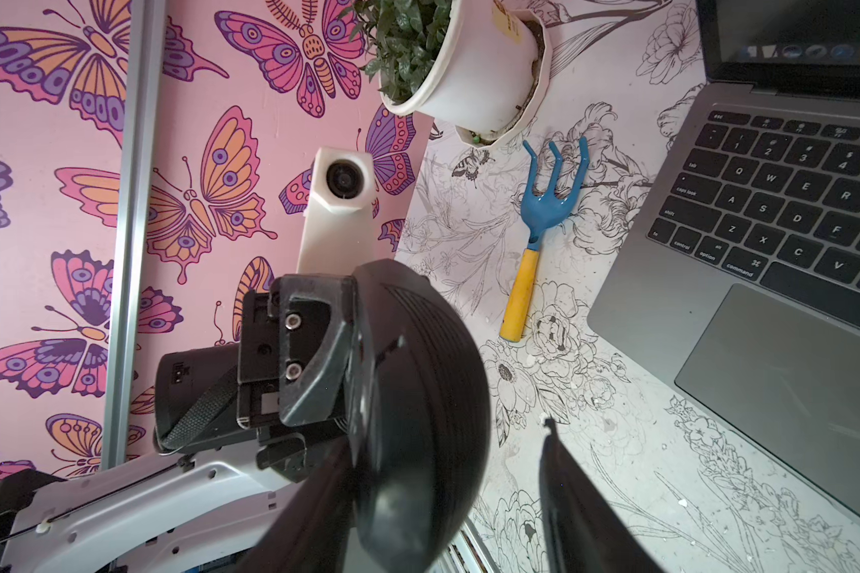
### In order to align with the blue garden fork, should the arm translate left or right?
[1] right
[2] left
[1]

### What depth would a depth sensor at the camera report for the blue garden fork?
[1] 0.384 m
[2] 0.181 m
[1]

